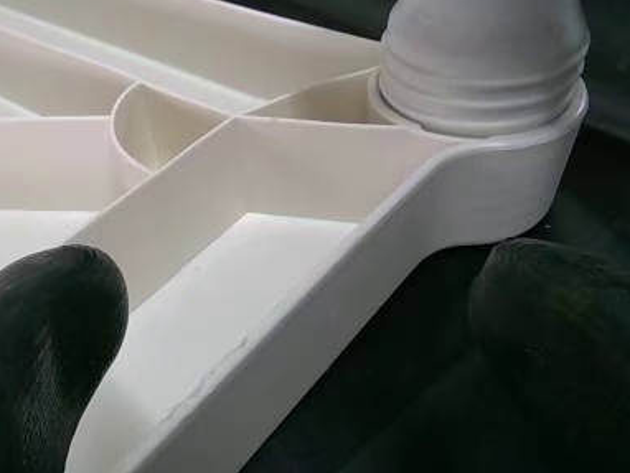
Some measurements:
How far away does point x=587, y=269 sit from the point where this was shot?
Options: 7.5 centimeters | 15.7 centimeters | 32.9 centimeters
7.5 centimeters
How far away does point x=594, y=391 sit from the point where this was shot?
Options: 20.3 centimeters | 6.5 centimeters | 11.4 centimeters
6.5 centimeters
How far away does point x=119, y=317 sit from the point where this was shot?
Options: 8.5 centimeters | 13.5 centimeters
8.5 centimeters
